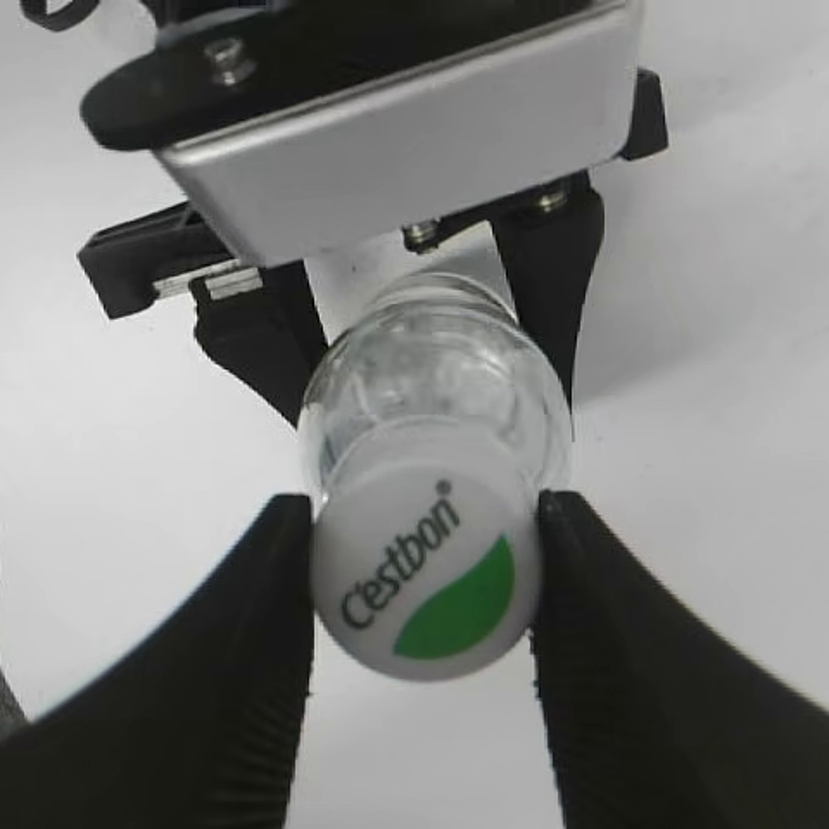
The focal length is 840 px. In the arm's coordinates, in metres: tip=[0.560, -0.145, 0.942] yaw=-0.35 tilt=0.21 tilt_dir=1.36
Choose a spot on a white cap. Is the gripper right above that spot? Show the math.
White cap: at (425, 536)
Where the gripper would land: (427, 560)
Error right in the picture ≈ 0.001 m
Error up in the picture ≈ 0.010 m
Picture right, in the arm's axes = (cos(yaw), sin(yaw)) = (cos(-0.35), sin(-0.35)) = (0.939, -0.343)
Picture up, in the arm's axes = (-sin(yaw), cos(yaw)) = (0.343, 0.939)
Move = error right × picture right + error up × picture up = 0.001 × (0.939, -0.343) + 0.010 × (0.343, 0.939) = (0.004, 0.009) m
Target = tip + move = (0.560, -0.145) + (0.004, 0.009) = (0.564, -0.136) m
Distance to move = √(0.004² + 0.009²) = 0.010 m
Lined up (within 0.02 m)? 0.010 < 0.02, so yes
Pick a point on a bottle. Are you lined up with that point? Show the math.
Bottle: at (434, 427)
Where the gripper would land: (427, 560)
Error right in the picture ≈ 0.001 m
Error up in the picture ≈ 0.021 m
Picture right, in the arm's axes = (cos(yaw), sin(yaw)) = (cos(-0.35), sin(-0.35)) = (0.939, -0.343)
Picture up, in the arm's axes = (-sin(yaw), cos(yaw)) = (0.343, 0.939)
Move = error right × picture right + error up × picture up = 0.001 × (0.939, -0.343) + 0.021 × (0.343, 0.939) = (0.008, 0.019) m
Target = tip + move = (0.560, -0.145) + (0.008, 0.019) = (0.568, -0.126) m
Distance to move = √(0.008² + 0.019²) = 0.021 m
Lined up (within 0.02 m)? 0.021 ≥ 0.02, so no
